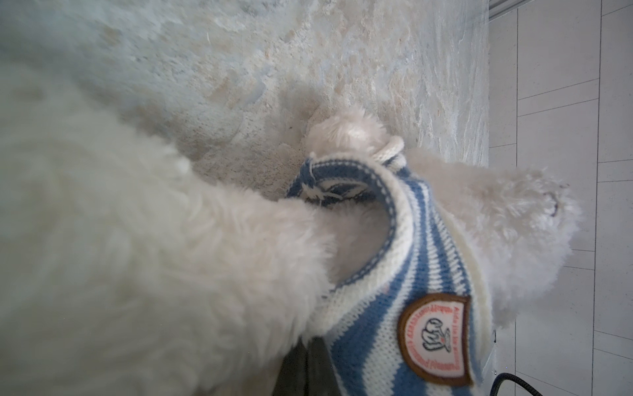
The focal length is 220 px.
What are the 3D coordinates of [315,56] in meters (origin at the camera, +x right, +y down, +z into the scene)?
(0.007, -0.103, 0.158)

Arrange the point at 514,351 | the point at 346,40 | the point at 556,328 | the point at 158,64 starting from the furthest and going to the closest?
the point at 514,351 → the point at 556,328 → the point at 346,40 → the point at 158,64

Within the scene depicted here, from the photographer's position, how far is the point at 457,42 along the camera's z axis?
371 mm

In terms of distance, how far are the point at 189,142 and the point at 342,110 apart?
4.72 inches

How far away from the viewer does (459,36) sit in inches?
14.85

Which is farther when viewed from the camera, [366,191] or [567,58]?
[567,58]

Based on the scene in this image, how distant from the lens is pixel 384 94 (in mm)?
220

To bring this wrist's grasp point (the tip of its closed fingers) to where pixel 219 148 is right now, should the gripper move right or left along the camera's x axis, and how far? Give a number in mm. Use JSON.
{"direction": "left", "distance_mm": 44}

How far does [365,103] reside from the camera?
199 millimetres

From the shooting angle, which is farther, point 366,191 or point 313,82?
point 313,82

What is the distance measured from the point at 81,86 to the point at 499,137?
0.778 m

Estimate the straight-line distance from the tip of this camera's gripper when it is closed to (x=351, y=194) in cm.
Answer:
6.5

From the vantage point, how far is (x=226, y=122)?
117 millimetres

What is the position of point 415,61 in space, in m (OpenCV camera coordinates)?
(0.132, -0.168, 0.266)

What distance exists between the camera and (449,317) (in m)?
0.091

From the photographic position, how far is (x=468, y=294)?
0.318 feet

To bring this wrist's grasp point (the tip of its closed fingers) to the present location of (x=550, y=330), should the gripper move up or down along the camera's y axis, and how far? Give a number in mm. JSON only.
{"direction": "down", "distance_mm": 216}

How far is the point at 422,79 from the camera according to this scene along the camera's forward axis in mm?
279

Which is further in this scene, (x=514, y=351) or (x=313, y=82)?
(x=514, y=351)

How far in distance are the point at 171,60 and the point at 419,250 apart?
13.5 cm

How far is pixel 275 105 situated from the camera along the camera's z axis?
0.136 metres

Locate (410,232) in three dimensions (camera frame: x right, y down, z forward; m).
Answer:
(0.042, 0.008, 0.087)

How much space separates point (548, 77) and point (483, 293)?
27.58 inches

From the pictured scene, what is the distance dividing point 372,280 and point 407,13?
30.1cm

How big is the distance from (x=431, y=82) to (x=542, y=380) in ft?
2.421

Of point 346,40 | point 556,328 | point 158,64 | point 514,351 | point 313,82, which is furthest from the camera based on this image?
point 514,351

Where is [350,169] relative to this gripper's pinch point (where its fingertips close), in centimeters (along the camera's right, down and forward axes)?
(2.1, -6.8, 0.5)
